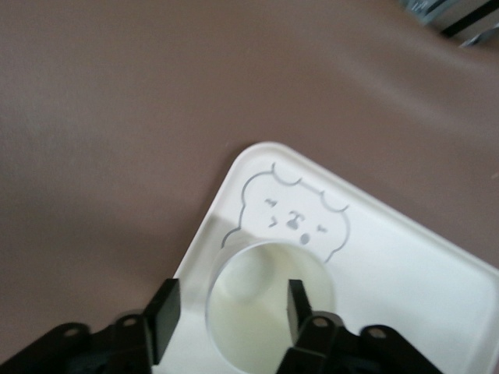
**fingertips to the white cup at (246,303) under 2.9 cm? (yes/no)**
No.

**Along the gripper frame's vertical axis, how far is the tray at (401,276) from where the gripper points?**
Down 2.5 cm.

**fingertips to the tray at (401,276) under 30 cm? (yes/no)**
Yes.

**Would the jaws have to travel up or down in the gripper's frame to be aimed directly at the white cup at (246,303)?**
Down.

